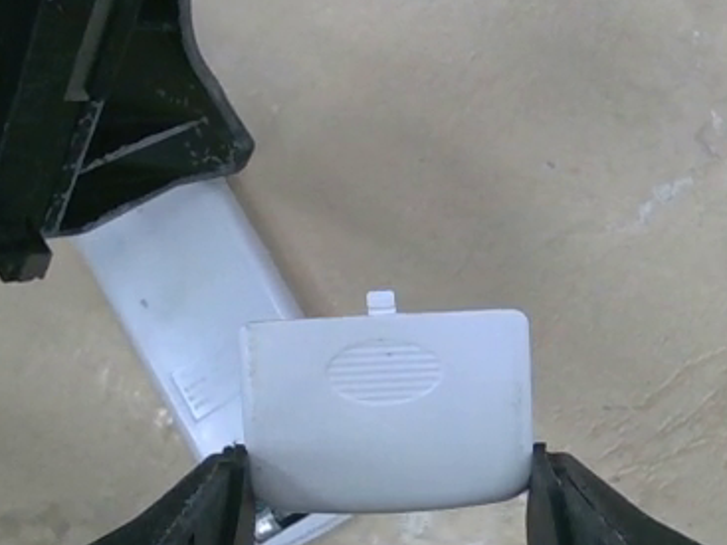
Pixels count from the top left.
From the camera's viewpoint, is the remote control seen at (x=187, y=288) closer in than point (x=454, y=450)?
Nope
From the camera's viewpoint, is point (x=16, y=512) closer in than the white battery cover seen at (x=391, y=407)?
Nope
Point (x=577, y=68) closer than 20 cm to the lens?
Nope
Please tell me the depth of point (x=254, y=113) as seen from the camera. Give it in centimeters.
About 30.3 cm
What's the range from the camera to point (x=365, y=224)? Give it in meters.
About 0.291 m
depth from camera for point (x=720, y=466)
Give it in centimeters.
About 25.8 cm
